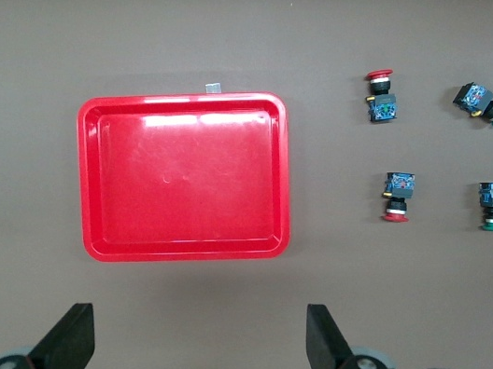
[request] side-to-side offset of the red tray @ (185, 180) from fingertips
[A] left: 55 millimeters [B] right: 55 millimeters
[reply] A
[request] Report the red tray @ (185, 180)'s offset above or below the gripper's aim line in the gripper's frame.
[reply] Up: 16 millimeters
[request] Suppose you drive the end effector forward by 300 millimeters. Would you still come up short of the red tray @ (185, 180)?
[A] No [B] Yes
[reply] B
